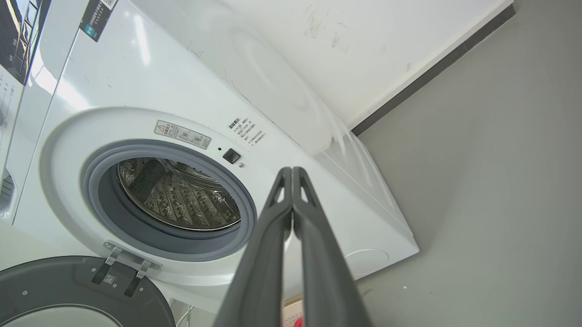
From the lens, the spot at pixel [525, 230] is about 40 cm away.
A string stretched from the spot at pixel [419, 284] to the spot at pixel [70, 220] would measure 78 cm.
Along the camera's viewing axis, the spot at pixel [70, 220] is 46 cm out.
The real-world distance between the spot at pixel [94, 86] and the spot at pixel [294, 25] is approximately 69 cm.
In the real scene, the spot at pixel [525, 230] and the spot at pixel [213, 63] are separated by 62 cm, point to point.
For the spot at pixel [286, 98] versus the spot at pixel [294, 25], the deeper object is the spot at pixel [294, 25].
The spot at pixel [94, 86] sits 29 cm from the camera.
